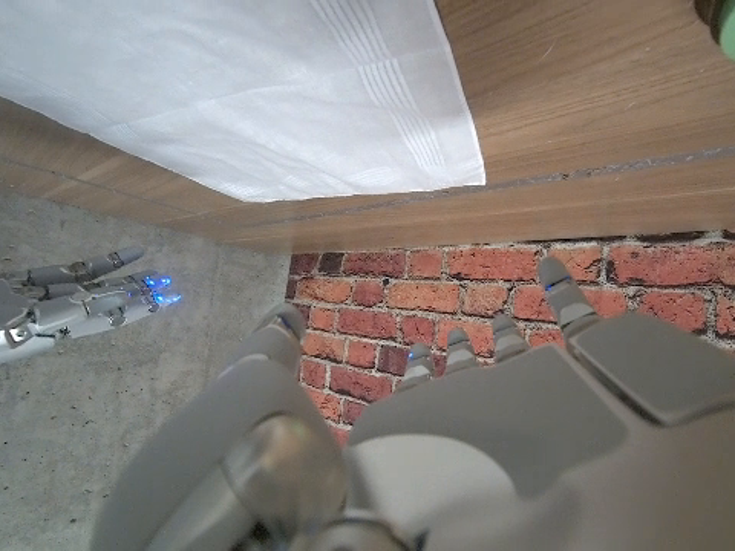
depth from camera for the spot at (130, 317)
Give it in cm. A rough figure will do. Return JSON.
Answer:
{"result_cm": 37}
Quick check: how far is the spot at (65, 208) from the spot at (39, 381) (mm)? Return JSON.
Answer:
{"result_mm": 311}
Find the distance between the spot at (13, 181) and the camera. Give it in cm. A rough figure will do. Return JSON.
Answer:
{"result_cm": 63}
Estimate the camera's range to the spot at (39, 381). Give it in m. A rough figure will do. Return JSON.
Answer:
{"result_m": 0.72}
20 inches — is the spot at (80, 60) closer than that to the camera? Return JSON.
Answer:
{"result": true}
